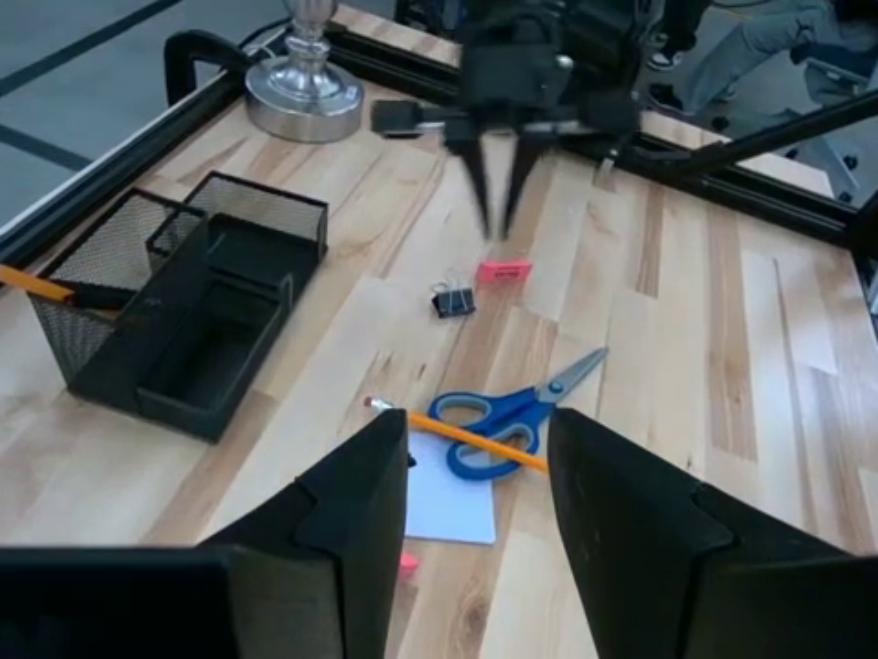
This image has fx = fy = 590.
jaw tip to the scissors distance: 33.6 centimeters.
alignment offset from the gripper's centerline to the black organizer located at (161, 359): Left by 18.9 centimeters, down by 9.4 centimeters.
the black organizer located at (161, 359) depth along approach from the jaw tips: 26.8 centimeters.
